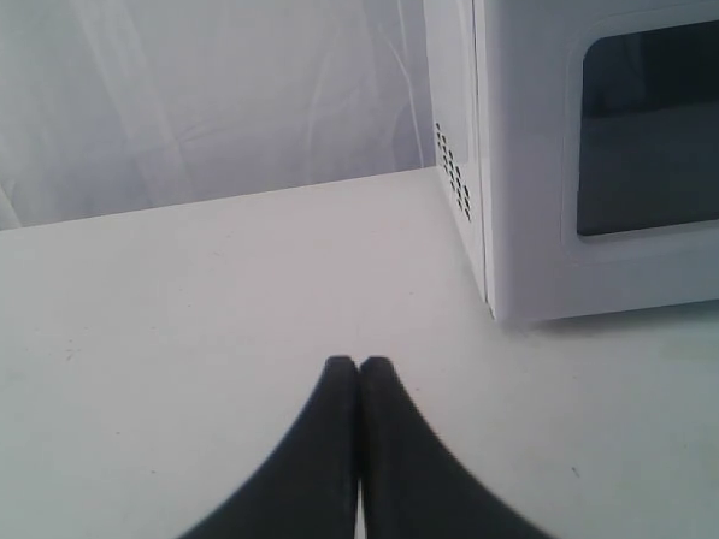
* **pixel (239, 391) depth estimate (inches):** 16
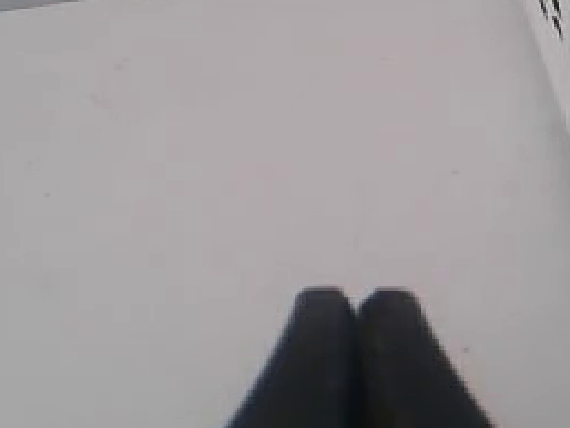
* **pixel (293, 424) depth estimate (inches):** 4
